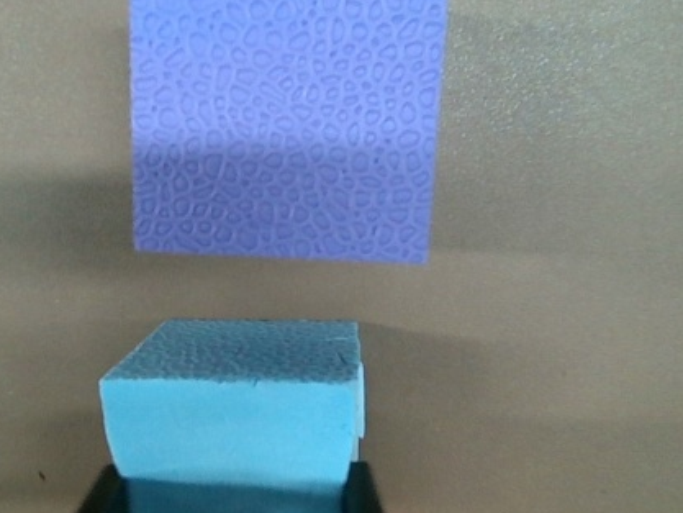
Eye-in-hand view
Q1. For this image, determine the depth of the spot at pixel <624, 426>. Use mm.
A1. about 189 mm

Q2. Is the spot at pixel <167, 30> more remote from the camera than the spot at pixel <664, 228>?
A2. nope

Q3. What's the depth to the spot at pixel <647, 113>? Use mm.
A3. about 175 mm

